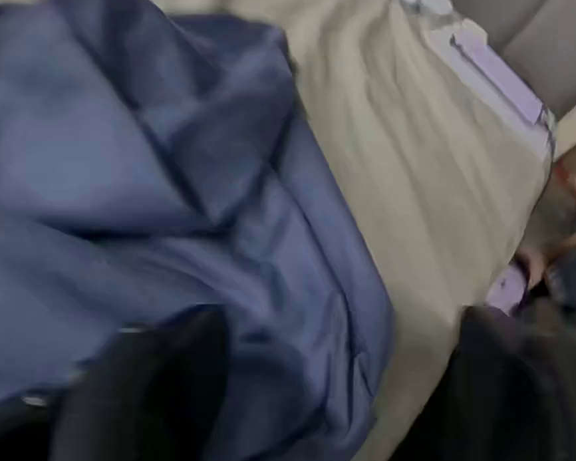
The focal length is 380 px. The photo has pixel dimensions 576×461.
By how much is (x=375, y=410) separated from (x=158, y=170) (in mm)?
134

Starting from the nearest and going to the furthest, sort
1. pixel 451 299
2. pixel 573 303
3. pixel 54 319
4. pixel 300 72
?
1. pixel 54 319
2. pixel 451 299
3. pixel 300 72
4. pixel 573 303

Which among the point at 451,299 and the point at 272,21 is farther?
the point at 272,21

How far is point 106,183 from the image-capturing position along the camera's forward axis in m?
0.115

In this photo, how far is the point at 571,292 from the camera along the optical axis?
0.538 m

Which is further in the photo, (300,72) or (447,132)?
(447,132)

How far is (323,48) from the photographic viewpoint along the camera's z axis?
27.8cm

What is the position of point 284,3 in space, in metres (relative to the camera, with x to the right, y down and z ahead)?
(-0.008, -0.196, 0.290)

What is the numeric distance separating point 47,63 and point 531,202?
38.2 cm

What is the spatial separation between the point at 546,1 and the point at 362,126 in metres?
0.457

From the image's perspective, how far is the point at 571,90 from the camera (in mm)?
454

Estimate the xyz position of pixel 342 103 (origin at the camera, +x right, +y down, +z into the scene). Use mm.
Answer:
(38, -89, 253)

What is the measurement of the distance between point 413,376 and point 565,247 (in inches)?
22.93

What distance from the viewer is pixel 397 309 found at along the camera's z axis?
19.0 centimetres

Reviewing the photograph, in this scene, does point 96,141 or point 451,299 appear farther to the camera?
point 451,299

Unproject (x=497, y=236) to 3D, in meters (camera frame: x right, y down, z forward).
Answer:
(0.156, 0.010, 0.258)

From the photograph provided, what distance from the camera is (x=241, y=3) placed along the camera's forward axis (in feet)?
0.862

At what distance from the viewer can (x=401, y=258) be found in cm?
20.8

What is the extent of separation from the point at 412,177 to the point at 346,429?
17.5cm

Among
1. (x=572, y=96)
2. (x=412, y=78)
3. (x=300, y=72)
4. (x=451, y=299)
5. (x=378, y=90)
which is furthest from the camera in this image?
(x=572, y=96)

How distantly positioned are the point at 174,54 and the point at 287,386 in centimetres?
13.3

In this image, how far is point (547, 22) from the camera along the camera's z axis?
0.422 metres

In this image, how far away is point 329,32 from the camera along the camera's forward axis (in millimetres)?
294
